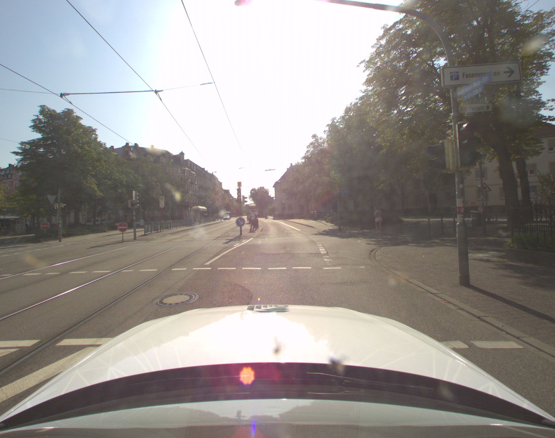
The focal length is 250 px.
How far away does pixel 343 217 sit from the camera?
29.1m

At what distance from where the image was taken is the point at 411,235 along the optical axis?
14109 mm

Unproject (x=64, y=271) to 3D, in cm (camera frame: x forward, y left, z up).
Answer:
(734, 638, -154)

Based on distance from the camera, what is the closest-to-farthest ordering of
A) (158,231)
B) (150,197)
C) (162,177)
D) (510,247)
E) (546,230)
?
(510,247) → (546,230) → (158,231) → (150,197) → (162,177)

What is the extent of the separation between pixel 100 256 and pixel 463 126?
1250cm

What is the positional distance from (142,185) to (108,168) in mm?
7734

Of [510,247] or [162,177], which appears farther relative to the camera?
[162,177]

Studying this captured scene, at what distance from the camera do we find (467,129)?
193 inches

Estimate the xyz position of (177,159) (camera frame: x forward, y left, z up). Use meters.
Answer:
(68.84, 28.04, 16.42)

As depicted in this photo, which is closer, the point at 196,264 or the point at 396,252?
the point at 196,264

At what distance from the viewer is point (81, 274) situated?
683 cm

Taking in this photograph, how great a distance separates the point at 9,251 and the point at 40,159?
15070mm

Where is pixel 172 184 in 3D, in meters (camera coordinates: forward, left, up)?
(46.98, 19.97, 6.51)

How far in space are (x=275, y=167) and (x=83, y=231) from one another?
86.5 feet

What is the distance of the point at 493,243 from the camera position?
374 inches

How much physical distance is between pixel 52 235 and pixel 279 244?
21618 mm

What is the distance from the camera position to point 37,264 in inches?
345

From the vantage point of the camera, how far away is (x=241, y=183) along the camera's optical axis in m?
18.0

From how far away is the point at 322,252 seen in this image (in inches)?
386

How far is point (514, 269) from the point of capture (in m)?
5.84

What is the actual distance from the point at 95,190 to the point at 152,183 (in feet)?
51.8

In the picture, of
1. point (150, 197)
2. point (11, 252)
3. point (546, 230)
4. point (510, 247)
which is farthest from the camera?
point (150, 197)

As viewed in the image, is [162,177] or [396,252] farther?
[162,177]
